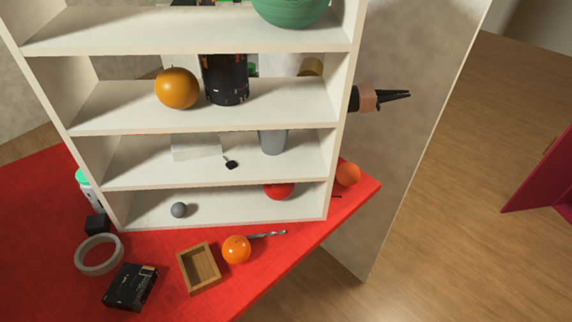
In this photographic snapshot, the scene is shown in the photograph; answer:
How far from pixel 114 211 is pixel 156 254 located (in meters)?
0.135

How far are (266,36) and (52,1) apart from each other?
363mm

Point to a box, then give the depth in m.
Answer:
(130, 287), 0.633 m

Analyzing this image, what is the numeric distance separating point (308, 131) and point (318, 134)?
0.088 ft

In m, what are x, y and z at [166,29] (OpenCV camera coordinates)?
(-0.190, -0.210, 0.504)

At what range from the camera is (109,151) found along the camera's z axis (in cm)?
70.1

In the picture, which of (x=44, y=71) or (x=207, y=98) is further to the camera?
(x=207, y=98)

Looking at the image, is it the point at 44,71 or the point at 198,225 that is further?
the point at 198,225

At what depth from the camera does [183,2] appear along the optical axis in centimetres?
186.1

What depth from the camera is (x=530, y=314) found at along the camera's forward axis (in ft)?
5.125

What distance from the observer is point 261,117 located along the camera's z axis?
1.934 ft

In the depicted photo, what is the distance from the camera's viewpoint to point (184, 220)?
0.774 metres

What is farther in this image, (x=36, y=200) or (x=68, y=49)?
(x=36, y=200)

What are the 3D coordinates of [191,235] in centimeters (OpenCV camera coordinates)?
(-22.7, 17.8, 75.8)

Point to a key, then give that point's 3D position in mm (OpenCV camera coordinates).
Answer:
(230, 163), at (-122, 6, 703)

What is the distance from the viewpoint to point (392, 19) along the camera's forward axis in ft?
2.872

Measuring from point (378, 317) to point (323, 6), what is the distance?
58.80 inches

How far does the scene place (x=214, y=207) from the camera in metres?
0.803

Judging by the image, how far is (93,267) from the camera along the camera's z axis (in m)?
0.669
